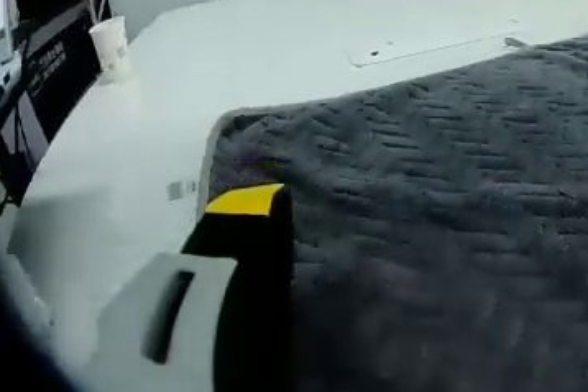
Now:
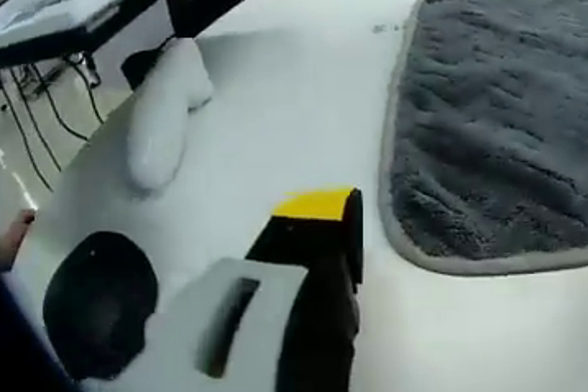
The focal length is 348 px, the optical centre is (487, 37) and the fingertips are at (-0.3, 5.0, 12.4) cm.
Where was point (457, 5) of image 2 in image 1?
[257, 139]
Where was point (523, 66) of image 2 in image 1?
[342, 259]
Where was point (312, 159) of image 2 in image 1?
out of view
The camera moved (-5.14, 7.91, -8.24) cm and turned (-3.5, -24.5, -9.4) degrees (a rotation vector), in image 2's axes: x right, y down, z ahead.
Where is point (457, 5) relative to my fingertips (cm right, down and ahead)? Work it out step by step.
Same point in image 1: (257, 139)
Lens distortion: too large to triangulate
Depth by eye ≈ 37.3 cm
Right of the camera = (x - centre x) · depth / focal length = (457 - 487) · 37.3 / 348 = -3.2 cm
Down from the camera = (y - centre y) · depth / focal length = (5 - 37) · 37.3 / 348 = -3.4 cm
Offset = (right, down, depth) - fingertips = (-3.2, -3.4, 37.3) - (-0.3, 5.0, 12.4) = (-2.9, -8.4, 24.9) cm
Is that point where the fingertips would close? no
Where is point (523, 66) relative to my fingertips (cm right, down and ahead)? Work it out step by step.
Same point in image 1: (342, 259)
Lens distortion: too large to triangulate
Depth by eye ≈ 25.7 cm
Right of the camera = (x - centre x) · depth / focal length = (523 - 487) · 25.7 / 348 = 2.7 cm
Down from the camera = (y - centre y) · depth / focal length = (66 - 37) · 25.7 / 348 = 2.1 cm
Offset = (right, down, depth) - fingertips = (2.7, 2.1, 25.7) - (-0.3, 5.0, 12.4) = (3.0, -2.9, 13.3) cm
Is that point where the fingertips would close? no
